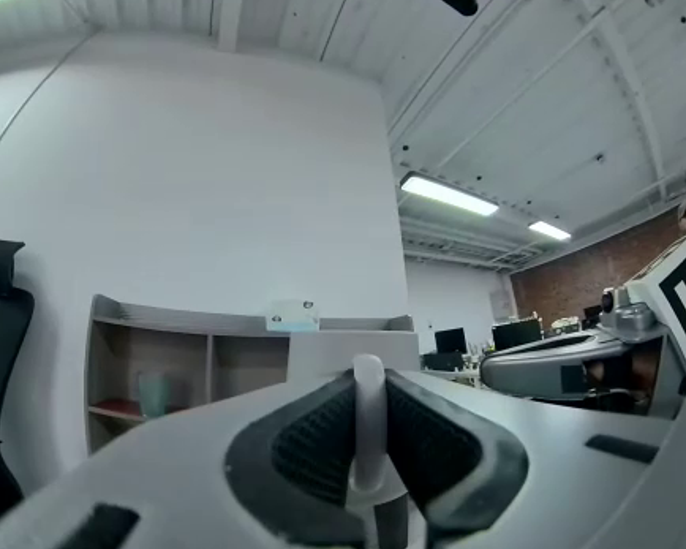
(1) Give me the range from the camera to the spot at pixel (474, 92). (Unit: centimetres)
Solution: The spot at pixel (474, 92) sits about 133.1cm away.
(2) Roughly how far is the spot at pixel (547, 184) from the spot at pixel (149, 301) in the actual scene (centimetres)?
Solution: Straight line: 363.5cm.
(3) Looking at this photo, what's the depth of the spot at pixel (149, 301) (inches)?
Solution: Maybe 23.2in.
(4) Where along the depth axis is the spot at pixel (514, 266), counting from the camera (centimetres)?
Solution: That's 439.7cm.
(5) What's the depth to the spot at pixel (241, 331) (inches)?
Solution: Depth: 21.8in.
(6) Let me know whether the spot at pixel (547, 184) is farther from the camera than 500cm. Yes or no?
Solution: No.
